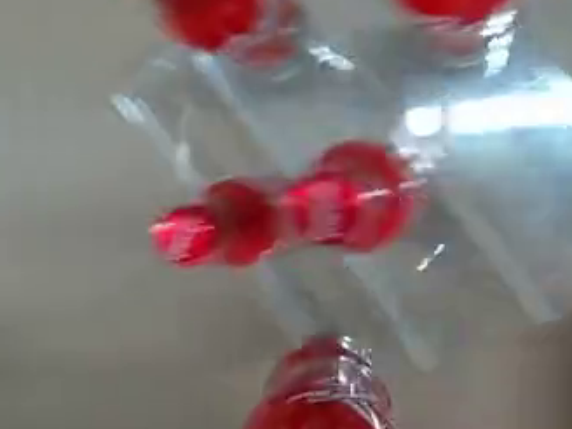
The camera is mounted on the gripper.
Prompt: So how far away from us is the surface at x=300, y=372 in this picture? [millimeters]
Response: 217 millimeters

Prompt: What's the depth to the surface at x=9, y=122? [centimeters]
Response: 58.0 centimeters

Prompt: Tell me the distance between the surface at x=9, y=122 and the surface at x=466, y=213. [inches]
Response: 14.7 inches

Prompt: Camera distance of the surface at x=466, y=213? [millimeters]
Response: 486 millimeters

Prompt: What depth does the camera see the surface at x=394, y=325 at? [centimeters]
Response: 50.8 centimeters

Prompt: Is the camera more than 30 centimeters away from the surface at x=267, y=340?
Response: yes

